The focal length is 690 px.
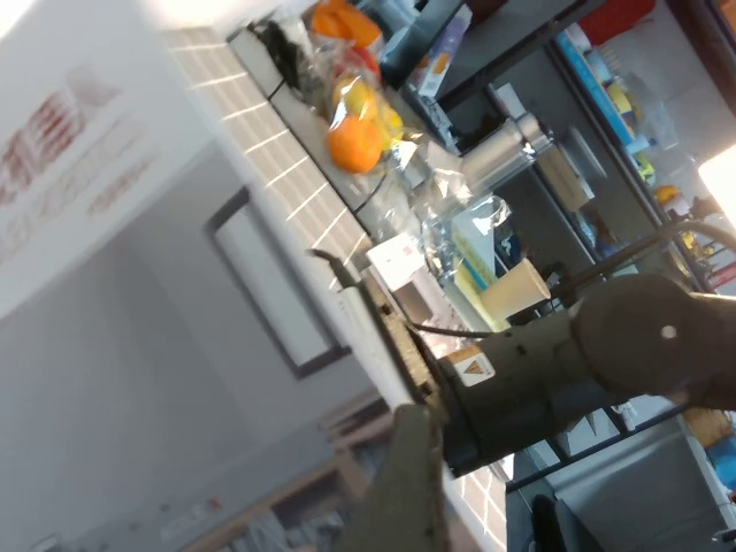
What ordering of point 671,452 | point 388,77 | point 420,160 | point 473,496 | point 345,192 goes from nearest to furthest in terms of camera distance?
point 473,496 → point 345,192 → point 420,160 → point 388,77 → point 671,452

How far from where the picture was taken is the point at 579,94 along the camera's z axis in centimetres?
243.0

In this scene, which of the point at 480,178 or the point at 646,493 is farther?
the point at 646,493

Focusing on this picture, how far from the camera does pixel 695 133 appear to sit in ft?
8.20

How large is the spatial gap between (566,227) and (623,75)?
57.5cm

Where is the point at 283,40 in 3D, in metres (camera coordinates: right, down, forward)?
(-0.119, -0.330, 0.958)

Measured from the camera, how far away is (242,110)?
761mm

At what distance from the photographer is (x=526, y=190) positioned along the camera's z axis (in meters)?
2.50

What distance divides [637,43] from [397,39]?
59.70 inches

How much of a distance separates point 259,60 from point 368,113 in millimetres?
167

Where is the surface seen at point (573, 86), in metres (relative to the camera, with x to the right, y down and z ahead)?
(0.713, -0.675, 2.428)

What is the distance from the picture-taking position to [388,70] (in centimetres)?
129.7

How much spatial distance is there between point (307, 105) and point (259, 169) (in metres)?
0.30

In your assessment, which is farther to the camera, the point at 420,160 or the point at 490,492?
the point at 420,160

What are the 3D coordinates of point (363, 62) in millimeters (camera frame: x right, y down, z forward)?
(-9, -335, 1067)

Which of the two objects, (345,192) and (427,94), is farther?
(427,94)

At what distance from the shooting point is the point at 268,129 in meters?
0.79

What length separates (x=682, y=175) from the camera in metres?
2.55

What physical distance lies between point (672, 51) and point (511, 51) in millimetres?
666

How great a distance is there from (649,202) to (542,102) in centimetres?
52.4

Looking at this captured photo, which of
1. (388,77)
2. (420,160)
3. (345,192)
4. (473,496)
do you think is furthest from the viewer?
(388,77)

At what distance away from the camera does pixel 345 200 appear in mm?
892

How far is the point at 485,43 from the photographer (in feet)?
7.42
